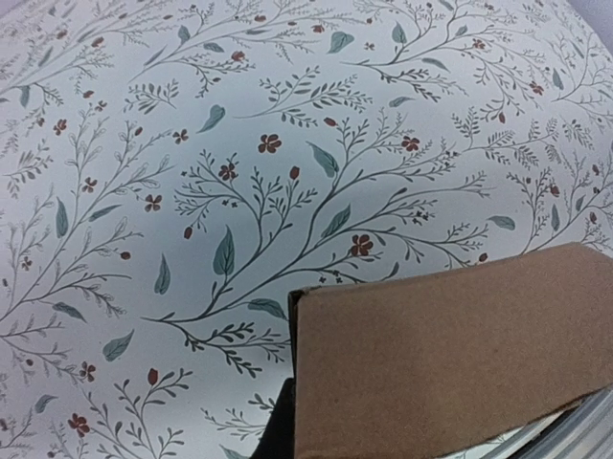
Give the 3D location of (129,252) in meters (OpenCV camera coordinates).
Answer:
(-0.121, 0.020, 0.205)

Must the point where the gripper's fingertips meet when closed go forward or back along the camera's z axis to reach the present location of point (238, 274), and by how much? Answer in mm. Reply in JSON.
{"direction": "forward", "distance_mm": 111}

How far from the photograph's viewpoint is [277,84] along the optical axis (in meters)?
0.24

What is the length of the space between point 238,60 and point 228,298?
19.2cm

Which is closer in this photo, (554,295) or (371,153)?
(554,295)

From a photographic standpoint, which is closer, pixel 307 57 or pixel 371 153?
pixel 371 153

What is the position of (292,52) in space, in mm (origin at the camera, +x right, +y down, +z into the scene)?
(-9, -147, 252)

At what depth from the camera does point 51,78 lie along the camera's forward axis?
24.6 cm

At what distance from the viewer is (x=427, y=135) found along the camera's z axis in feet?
0.77

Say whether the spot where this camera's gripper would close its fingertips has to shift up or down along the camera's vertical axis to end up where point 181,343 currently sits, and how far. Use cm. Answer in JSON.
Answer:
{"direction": "down", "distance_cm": 2.4}

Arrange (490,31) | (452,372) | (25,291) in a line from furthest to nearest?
(490,31) > (25,291) > (452,372)

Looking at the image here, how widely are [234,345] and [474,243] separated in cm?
18.0

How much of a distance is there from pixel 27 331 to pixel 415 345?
0.28m

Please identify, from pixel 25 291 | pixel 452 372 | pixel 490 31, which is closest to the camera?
pixel 452 372

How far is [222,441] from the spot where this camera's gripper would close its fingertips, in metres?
0.13

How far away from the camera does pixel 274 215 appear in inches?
8.45

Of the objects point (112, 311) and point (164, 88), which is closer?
point (112, 311)

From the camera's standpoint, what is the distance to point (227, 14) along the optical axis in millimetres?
264

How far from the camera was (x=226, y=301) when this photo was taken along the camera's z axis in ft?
0.65

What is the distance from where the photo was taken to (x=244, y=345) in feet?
0.63

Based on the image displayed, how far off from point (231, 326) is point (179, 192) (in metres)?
0.10

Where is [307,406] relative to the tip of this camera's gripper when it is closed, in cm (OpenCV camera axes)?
(0.1, -1.2, -2.8)

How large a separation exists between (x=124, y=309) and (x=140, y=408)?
70mm

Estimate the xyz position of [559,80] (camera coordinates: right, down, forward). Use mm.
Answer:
(289, -163, 265)

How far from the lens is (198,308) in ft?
0.65

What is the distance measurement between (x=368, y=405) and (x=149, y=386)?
18.0cm

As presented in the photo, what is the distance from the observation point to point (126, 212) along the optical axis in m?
0.21
